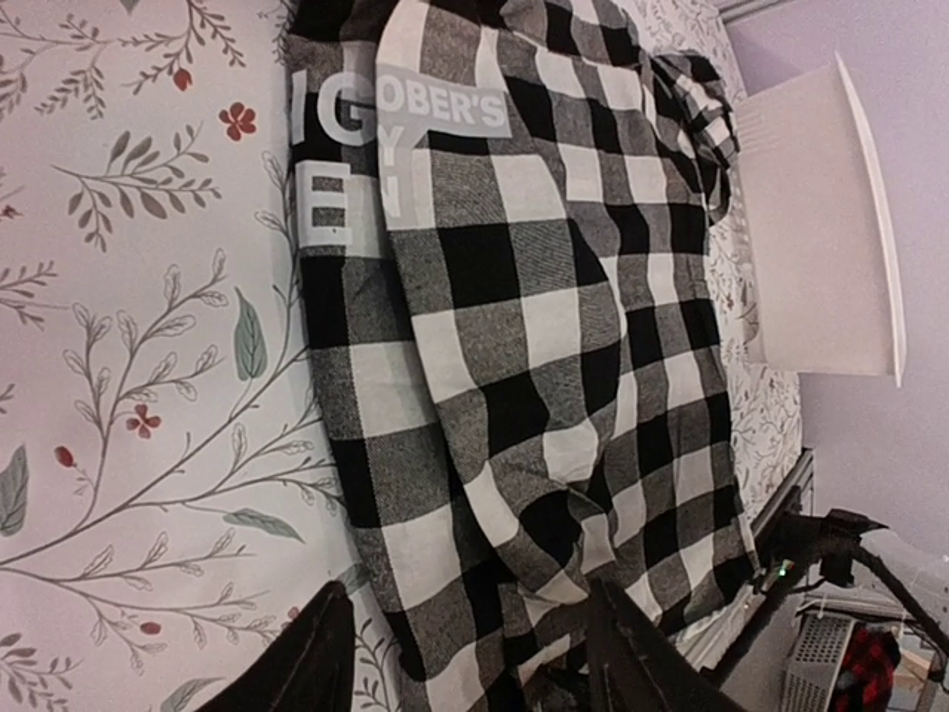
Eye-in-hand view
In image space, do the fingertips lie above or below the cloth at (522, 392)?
In the image, the fingertips are below the cloth at (522, 392).
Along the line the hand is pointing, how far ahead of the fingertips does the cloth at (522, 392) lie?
That'd be 14.4 centimetres.
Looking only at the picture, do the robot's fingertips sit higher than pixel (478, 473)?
No.
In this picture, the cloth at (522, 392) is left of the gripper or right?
Right, that's it.
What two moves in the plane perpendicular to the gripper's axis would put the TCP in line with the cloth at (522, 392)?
Move 2.4 centimetres to the right and 3.3 centimetres down.
